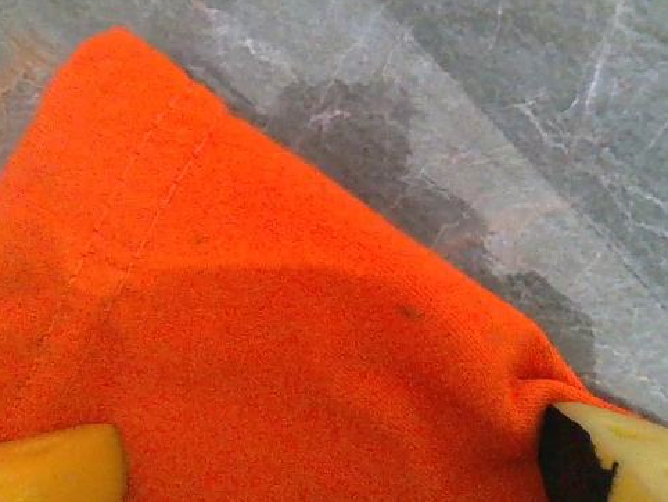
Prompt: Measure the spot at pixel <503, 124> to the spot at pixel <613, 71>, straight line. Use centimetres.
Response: Around 1.9 cm.

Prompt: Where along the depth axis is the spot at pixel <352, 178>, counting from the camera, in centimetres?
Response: Estimated at 8.8 cm.

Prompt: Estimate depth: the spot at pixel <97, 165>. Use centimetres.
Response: Estimated at 8.6 cm.

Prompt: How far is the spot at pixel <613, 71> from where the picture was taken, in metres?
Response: Approximately 0.087 m.

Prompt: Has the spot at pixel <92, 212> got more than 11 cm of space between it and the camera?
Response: No

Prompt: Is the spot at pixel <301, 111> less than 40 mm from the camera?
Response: No

